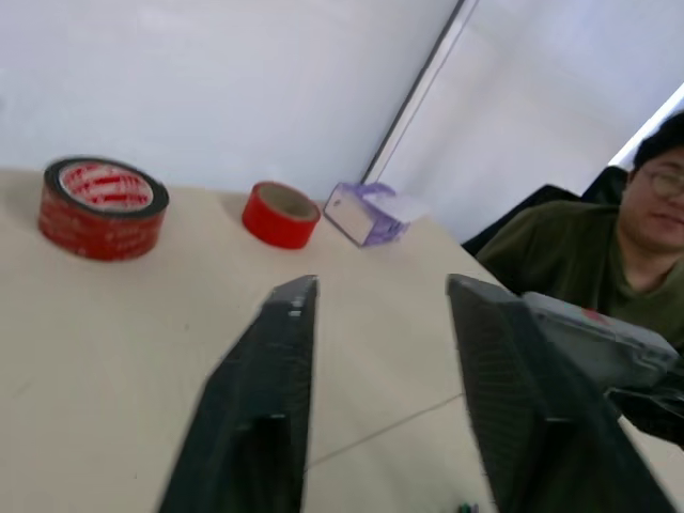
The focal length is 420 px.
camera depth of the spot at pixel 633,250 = 32 inches
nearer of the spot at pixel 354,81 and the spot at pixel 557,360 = the spot at pixel 557,360
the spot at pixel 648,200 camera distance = 30 inches
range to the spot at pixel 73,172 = 15 inches
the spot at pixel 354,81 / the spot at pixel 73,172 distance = 24 inches
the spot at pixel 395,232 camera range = 26 inches
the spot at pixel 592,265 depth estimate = 33 inches
